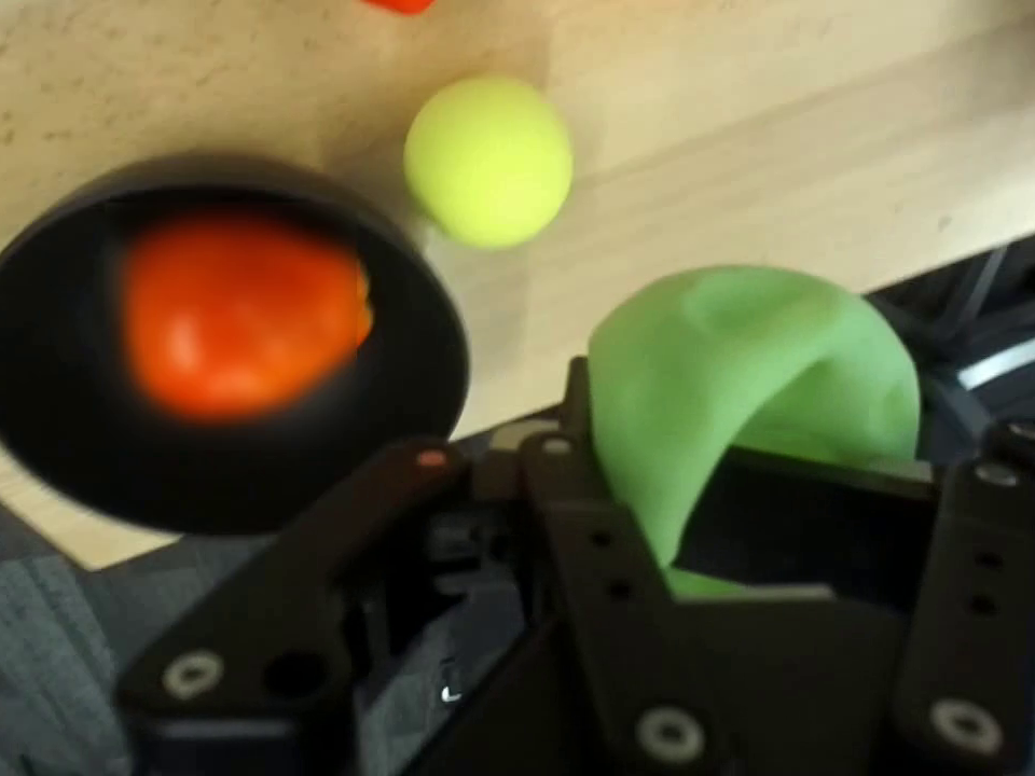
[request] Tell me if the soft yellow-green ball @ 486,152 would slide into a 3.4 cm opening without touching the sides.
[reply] No.
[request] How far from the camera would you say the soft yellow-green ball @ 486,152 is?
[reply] Roughly 25.3 cm.
